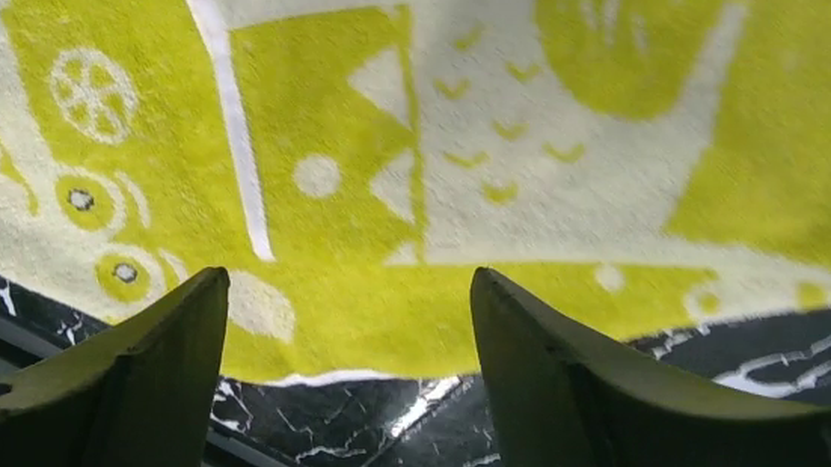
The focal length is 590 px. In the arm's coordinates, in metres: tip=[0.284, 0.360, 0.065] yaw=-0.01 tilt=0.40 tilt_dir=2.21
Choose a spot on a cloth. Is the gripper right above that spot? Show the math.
Cloth: pixel (581, 106)
Where the gripper would land: (383, 190)
Error right in the picture ≈ 0.054 m
Error up in the picture ≈ 0.033 m
Picture right, in the arm's axes = (cos(yaw), sin(yaw)) = (cos(-0.01), sin(-0.01)) = (1.000, -0.010)
Picture up, in the arm's axes = (-sin(yaw), cos(yaw)) = (0.010, 1.000)
Move = error right · picture right + error up · picture up = 0.054 · (1.000, -0.010) + 0.033 · (0.010, 1.000) = (0.054, 0.032) m
Target = tip + move = (0.284, 0.360) + (0.054, 0.032) = (0.338, 0.392) m
Distance to move = √(0.054² + 0.032²) = 0.063 m
Lined up (within 0.02 m)? 0.063 ≥ 0.02, so no
